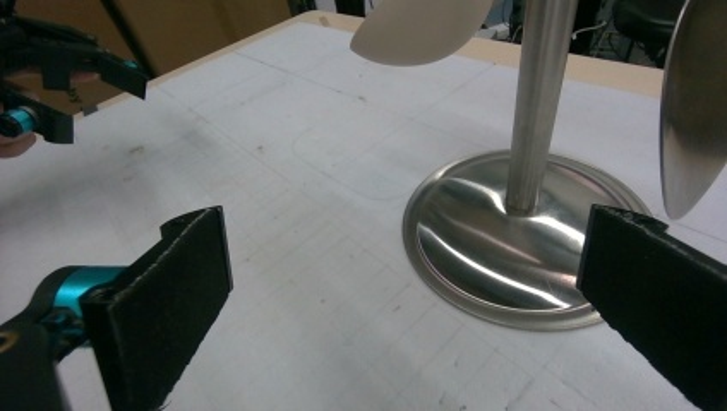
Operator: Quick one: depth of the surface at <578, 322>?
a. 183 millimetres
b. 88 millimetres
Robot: a
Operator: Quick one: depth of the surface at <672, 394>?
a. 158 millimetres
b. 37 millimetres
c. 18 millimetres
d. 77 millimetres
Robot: a
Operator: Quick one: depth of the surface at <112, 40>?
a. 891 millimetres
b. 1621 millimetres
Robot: b
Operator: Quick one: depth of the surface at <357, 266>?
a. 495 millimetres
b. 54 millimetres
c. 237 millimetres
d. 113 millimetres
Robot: c
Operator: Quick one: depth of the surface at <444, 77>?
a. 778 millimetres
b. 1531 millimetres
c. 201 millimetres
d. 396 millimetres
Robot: d
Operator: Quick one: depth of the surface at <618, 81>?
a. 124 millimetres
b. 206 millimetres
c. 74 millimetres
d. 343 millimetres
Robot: d
